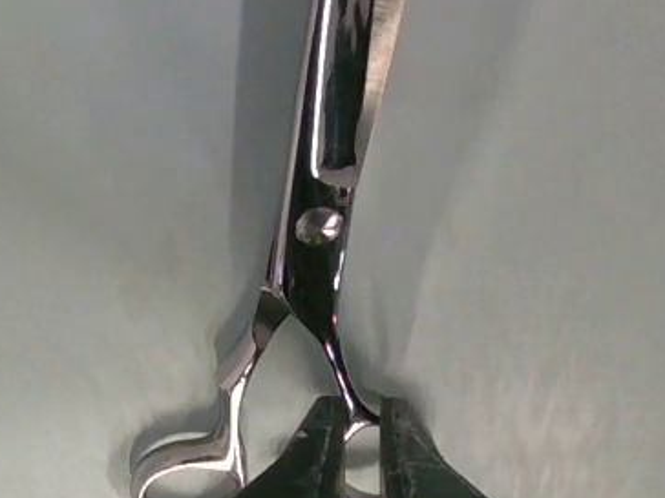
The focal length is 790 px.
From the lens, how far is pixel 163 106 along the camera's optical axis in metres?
0.115

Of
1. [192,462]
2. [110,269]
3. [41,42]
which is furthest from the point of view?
[192,462]

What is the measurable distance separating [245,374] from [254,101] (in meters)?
0.053

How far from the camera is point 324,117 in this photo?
0.119 m

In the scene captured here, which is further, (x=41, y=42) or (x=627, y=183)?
(x=627, y=183)

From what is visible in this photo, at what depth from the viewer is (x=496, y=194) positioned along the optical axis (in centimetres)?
13.5

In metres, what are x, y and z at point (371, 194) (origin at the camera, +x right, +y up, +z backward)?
(0.007, 0.009, -0.129)

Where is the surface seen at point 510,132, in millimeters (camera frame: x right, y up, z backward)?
(29, 19, -128)

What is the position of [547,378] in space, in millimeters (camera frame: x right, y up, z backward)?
(46, -28, -164)

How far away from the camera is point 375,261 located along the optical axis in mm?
137

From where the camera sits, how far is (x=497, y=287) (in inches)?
5.78

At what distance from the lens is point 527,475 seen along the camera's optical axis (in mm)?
183

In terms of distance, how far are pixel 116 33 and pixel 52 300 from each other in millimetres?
46

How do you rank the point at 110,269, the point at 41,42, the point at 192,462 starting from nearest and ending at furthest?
the point at 41,42
the point at 110,269
the point at 192,462

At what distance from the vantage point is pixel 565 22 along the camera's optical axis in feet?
0.393

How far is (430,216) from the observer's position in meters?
0.134

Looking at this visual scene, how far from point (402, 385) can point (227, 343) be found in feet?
0.123

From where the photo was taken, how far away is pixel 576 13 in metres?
0.119

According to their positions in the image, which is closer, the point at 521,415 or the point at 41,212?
the point at 41,212

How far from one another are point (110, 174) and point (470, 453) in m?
0.102

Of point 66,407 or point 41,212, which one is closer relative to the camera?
point 41,212

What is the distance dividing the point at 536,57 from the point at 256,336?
6.6 centimetres
